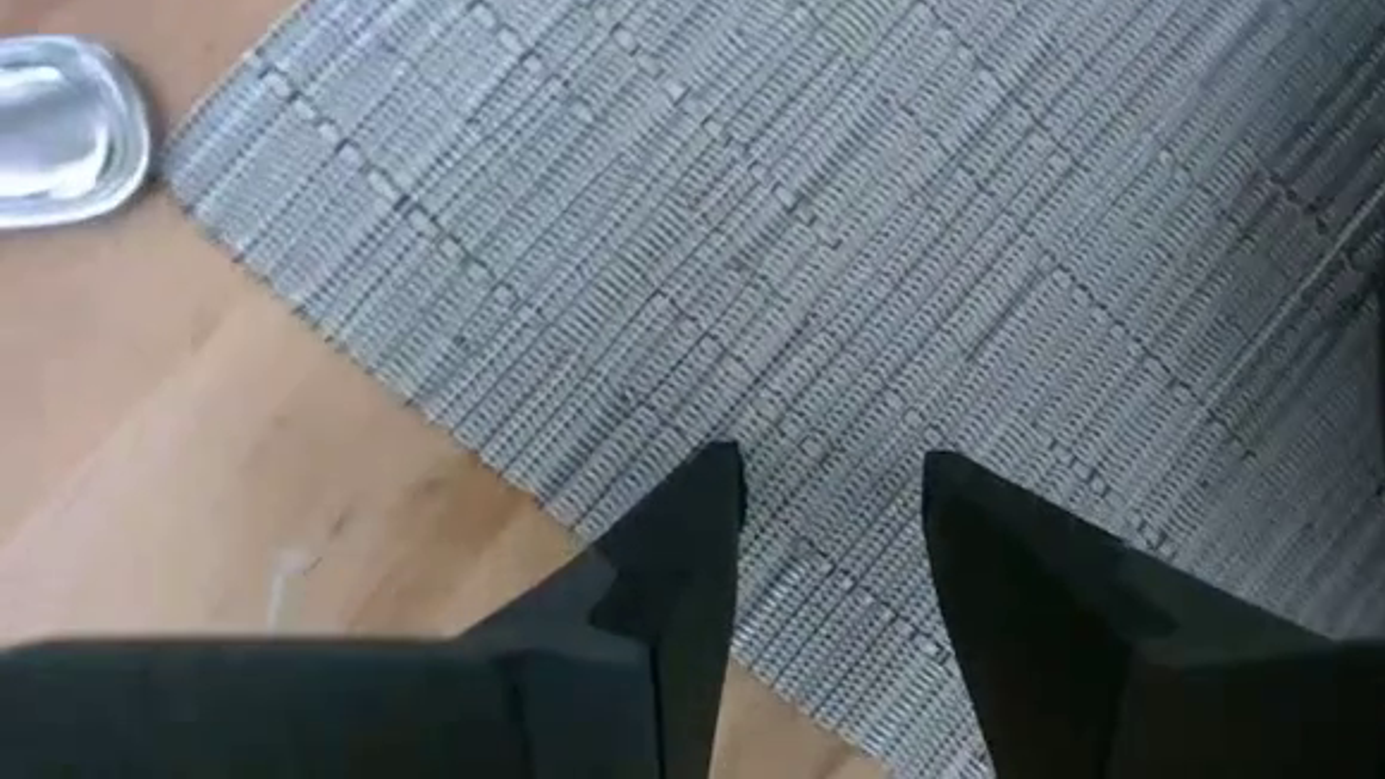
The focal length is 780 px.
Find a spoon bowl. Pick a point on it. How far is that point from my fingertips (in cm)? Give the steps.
Where the fingertips would meet: at (842, 492), depth ~ 11.0 cm
Spoon bowl: at (70, 137), depth ~ 8.7 cm
Forward = object depth - fingertip depth = 8.7 - 11.0 = -2.3 cm
Right of the fingertips ~ -9.0 cm
Down from the fingertips ~ -4.4 cm
Straight-line distance = sqrt(forward**2 + right**2 + down**2) = sqrt((-2.3)**2 + (-9.0)**2 + (-4.4)**2) = 10.3 cm
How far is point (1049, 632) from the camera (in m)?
0.071
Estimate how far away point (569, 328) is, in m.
0.099
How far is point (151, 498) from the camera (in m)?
0.092
